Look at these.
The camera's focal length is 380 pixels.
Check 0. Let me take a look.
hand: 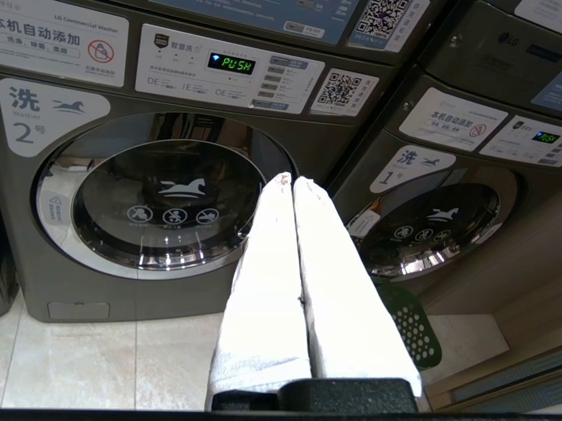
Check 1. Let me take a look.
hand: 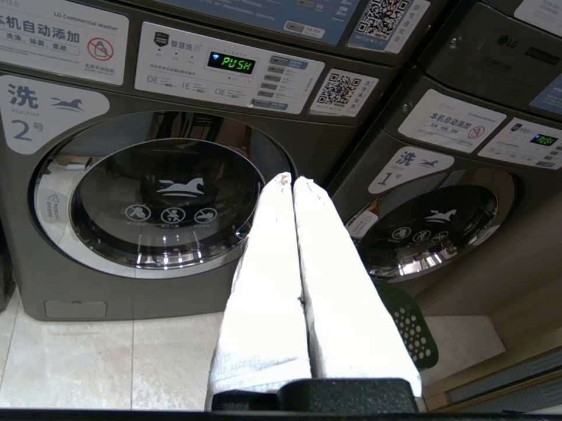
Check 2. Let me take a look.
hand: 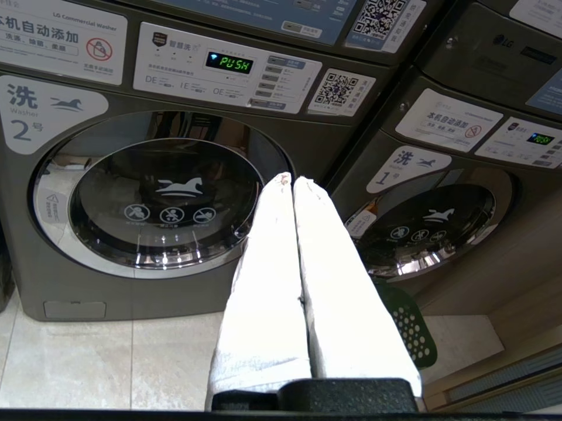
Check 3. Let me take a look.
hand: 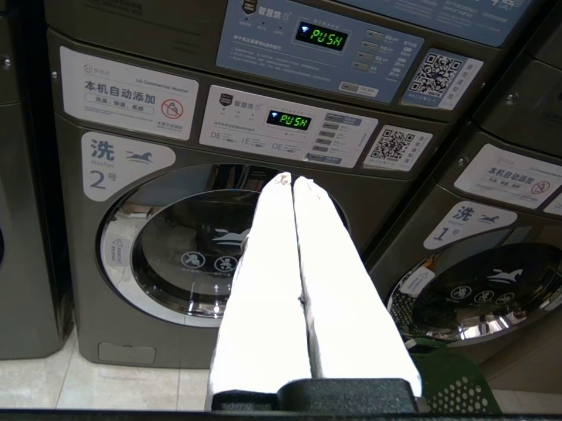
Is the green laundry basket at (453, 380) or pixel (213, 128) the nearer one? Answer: Pixel (213, 128).
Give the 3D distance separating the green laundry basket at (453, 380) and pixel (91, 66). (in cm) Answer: Approximately 132.7 cm.
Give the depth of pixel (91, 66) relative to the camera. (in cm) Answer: Approximately 51.2 cm.
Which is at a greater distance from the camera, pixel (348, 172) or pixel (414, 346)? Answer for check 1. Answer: Pixel (414, 346).
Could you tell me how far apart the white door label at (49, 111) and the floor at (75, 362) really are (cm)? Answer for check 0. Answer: Approximately 79.9 cm.
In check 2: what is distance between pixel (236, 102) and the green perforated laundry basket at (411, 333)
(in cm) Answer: Approximately 99.9 cm.
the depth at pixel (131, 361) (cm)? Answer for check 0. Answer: Approximately 110.6 cm.
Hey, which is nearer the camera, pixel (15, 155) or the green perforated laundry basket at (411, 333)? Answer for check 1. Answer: Pixel (15, 155).
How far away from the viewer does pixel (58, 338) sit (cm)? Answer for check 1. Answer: Approximately 106.2 cm.
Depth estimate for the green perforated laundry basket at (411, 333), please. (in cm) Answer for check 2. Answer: Approximately 127.0 cm.
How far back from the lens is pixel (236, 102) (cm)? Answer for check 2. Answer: Approximately 62.5 cm.
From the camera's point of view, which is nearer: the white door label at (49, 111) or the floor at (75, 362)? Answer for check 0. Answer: The white door label.
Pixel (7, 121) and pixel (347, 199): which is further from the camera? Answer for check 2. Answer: Pixel (347, 199).
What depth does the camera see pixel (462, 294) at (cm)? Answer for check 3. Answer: Approximately 104.2 cm.
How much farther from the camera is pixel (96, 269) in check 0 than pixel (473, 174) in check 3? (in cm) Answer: 14.2 cm.
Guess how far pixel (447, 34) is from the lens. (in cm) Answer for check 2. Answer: Approximately 65.3 cm.
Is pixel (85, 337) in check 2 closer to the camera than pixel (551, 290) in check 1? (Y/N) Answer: Y.
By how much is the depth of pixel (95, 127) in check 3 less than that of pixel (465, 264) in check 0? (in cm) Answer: 83.8 cm.
